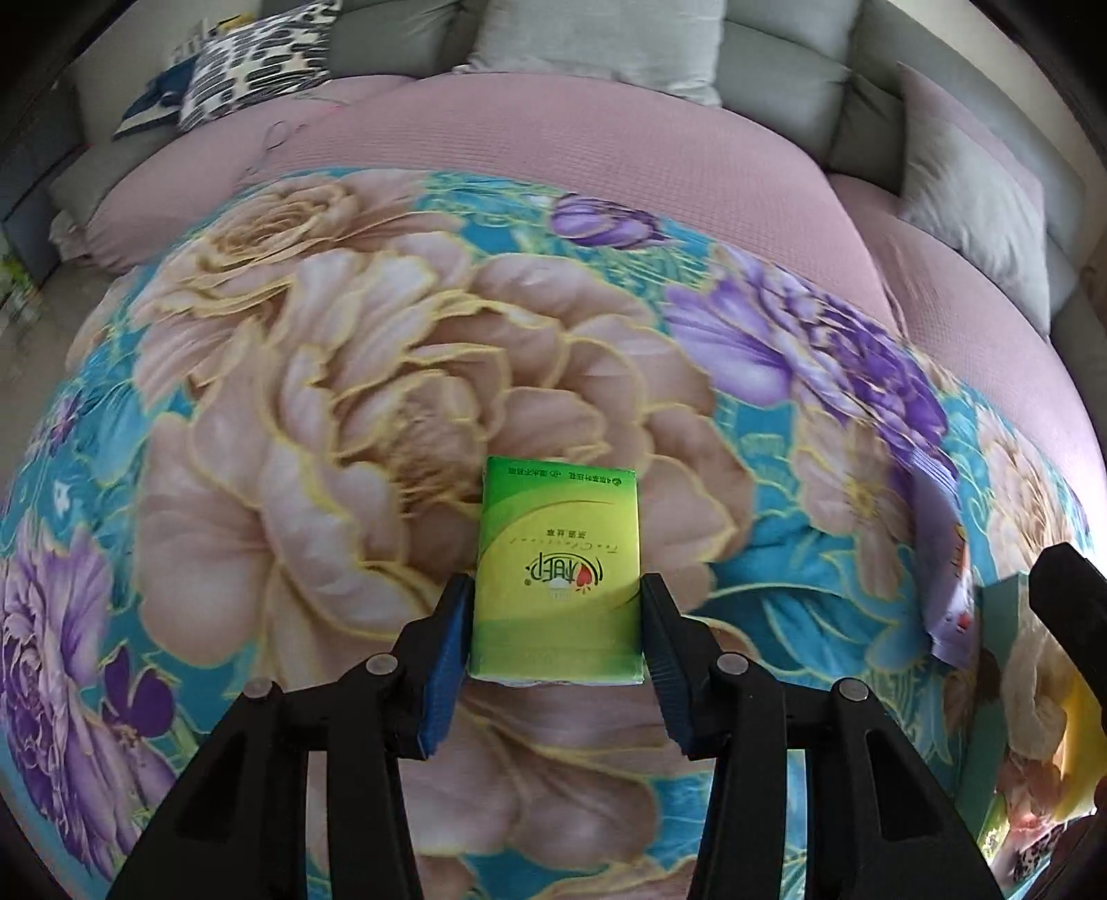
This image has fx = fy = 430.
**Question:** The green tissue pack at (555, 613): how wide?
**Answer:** 4 centimeters.

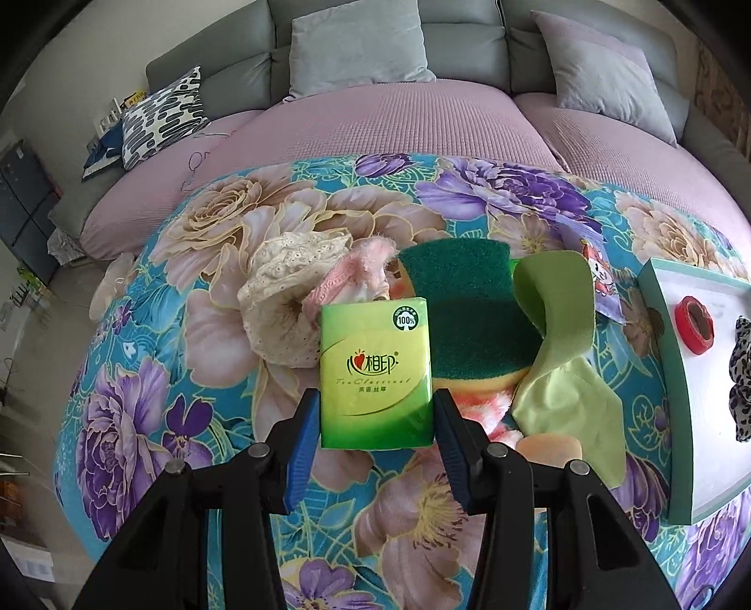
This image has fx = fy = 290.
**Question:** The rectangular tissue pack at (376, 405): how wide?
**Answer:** 4 centimeters.

